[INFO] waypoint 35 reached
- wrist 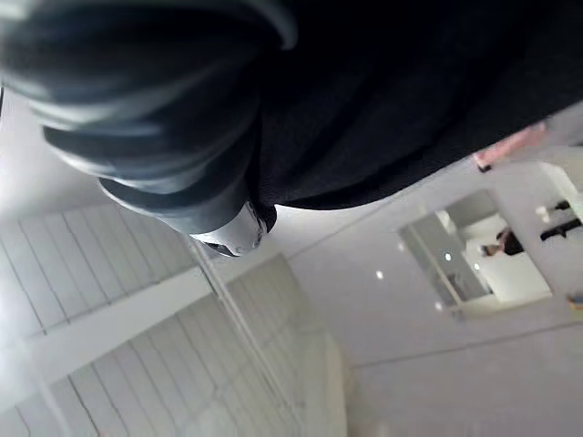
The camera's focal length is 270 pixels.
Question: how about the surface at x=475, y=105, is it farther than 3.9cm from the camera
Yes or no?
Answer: Yes.

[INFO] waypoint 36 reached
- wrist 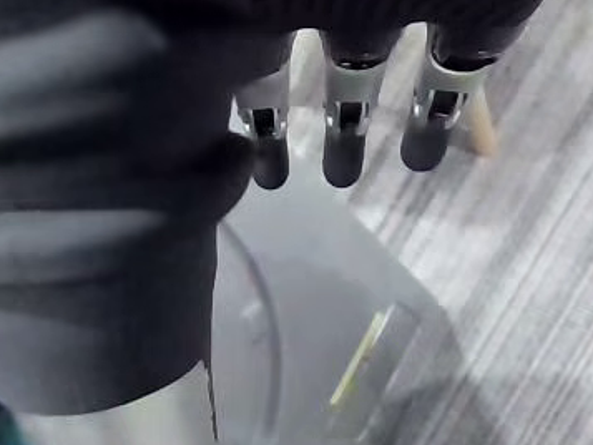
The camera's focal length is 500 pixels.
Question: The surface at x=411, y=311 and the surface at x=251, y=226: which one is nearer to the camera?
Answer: It's the surface at x=251, y=226.

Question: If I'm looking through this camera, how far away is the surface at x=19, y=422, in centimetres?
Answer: I'd estimate 5.6cm.

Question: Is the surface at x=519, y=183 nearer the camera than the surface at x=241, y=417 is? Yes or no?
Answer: No.

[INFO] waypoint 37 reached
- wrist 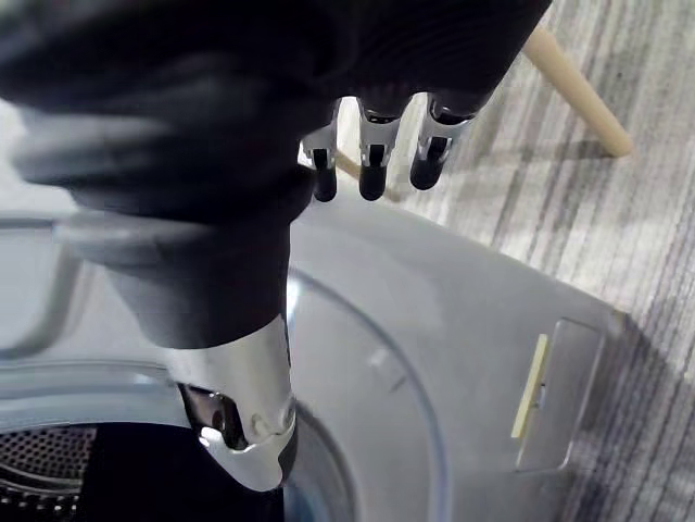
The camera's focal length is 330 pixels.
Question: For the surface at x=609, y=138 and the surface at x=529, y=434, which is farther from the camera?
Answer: The surface at x=609, y=138, by depth.

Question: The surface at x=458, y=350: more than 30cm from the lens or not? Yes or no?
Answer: No.

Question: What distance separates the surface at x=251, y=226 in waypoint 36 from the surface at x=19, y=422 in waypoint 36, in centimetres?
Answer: Approximately 26.0cm.

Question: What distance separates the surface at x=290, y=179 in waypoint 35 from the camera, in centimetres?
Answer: 7.6cm or so.

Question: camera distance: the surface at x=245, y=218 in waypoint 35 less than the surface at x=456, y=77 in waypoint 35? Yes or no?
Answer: No.

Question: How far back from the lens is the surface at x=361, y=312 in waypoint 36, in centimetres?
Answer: The surface at x=361, y=312 in waypoint 36 sits about 45.7cm away.

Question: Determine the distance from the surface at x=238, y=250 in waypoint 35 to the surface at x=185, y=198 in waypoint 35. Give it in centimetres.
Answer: Around 5.2cm.

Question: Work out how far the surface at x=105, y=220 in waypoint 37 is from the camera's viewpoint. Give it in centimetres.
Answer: Roughly 5.0cm from the viewpoint.

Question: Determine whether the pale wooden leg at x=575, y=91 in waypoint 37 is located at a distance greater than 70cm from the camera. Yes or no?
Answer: No.

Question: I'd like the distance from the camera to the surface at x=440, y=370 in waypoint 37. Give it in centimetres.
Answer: It's about 24.9cm away.

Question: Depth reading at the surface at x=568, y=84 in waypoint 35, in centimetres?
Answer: It's 9.1cm away.

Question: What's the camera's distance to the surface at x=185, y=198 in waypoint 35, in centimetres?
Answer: Roughly 6.0cm from the viewpoint.

